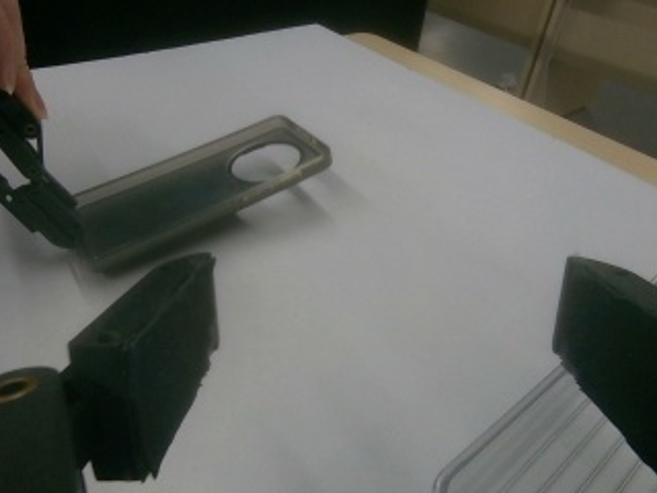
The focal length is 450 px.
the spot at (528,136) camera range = 17 in
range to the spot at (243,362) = 9 in
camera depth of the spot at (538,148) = 16 in
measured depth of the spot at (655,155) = 68 in
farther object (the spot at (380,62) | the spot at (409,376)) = the spot at (380,62)
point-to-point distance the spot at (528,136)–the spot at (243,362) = 14 in
